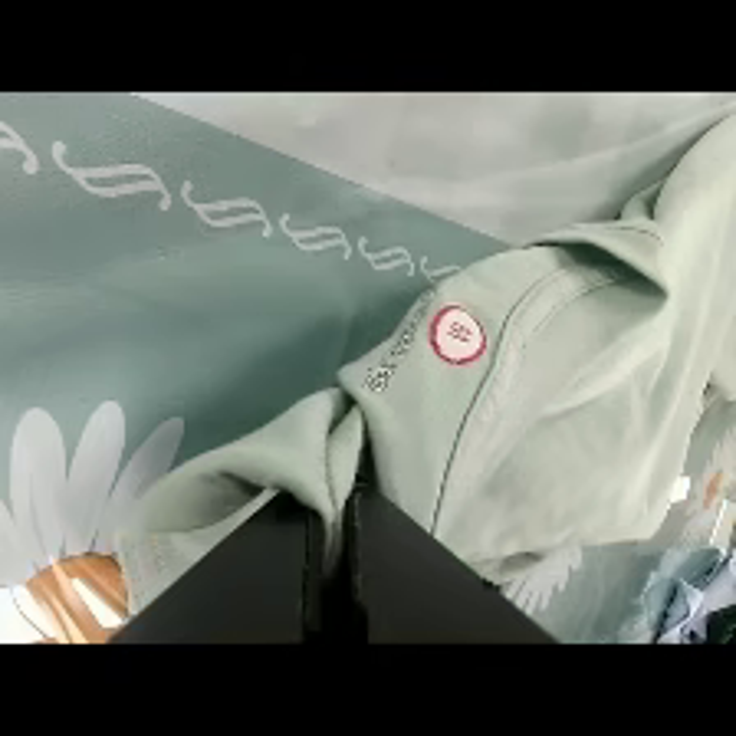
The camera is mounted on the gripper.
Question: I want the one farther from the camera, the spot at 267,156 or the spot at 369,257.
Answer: The spot at 369,257 is further.

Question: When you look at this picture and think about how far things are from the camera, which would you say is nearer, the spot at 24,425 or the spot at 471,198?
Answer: Should be the spot at 24,425.

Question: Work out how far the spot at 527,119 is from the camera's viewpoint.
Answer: 0.300m or so.

